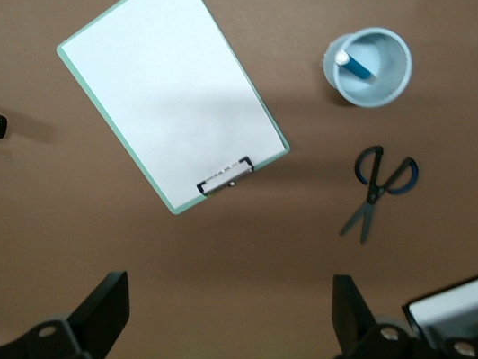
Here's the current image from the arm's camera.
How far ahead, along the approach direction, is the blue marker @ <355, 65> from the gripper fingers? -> 10.4 in
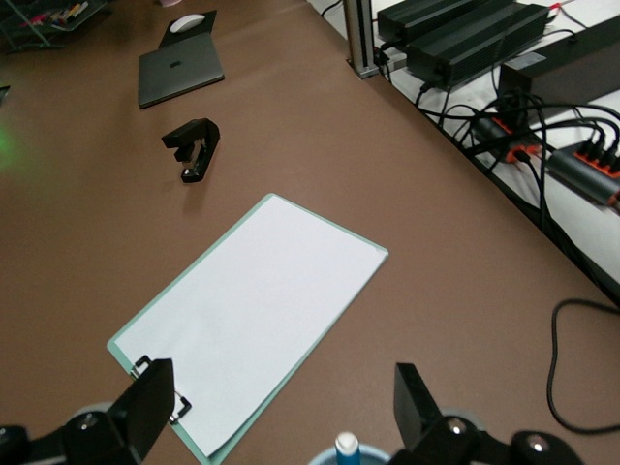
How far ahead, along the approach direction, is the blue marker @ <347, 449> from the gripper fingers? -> 2.6 in
